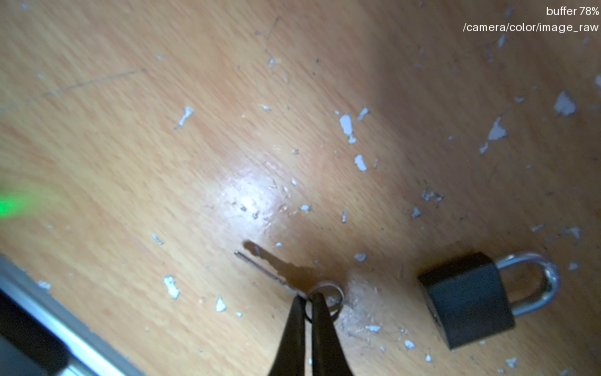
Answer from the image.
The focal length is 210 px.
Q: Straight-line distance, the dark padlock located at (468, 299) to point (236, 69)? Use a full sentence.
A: The distance from the dark padlock located at (468, 299) to point (236, 69) is 12.8cm.
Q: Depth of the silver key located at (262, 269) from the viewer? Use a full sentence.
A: The depth of the silver key located at (262, 269) is 10.0cm.
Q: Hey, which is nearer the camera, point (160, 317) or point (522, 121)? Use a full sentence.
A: Depth-wise, of point (160, 317) and point (522, 121), the nearer is point (522, 121).
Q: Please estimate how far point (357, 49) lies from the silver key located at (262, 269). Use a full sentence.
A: The estimated distance from the silver key located at (262, 269) to point (357, 49) is 9.7cm.
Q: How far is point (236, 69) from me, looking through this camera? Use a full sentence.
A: The range from the camera to point (236, 69) is 8.5cm.
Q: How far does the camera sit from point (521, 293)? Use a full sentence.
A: From the lens, point (521, 293) is about 9.6cm away.
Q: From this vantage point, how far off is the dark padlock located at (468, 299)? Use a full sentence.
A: The depth of the dark padlock located at (468, 299) is 8.4cm.
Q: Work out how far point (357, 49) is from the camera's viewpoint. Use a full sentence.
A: The range from the camera to point (357, 49) is 8.1cm.
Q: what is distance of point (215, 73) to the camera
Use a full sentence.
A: The camera sees point (215, 73) at a depth of 8.5cm.
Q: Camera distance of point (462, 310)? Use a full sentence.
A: The range from the camera to point (462, 310) is 8.5cm.
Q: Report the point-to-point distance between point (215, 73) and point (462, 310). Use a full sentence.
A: The distance of point (215, 73) from point (462, 310) is about 13.5cm.
